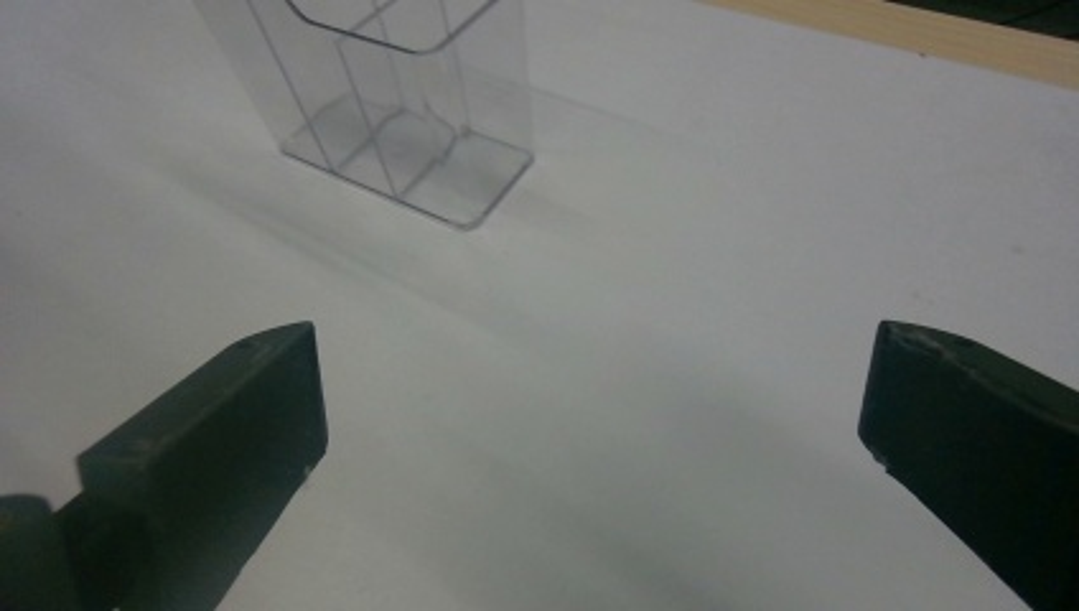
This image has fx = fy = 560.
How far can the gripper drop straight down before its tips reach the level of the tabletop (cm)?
8.8 centimeters
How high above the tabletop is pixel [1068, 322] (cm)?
0.0 centimeters
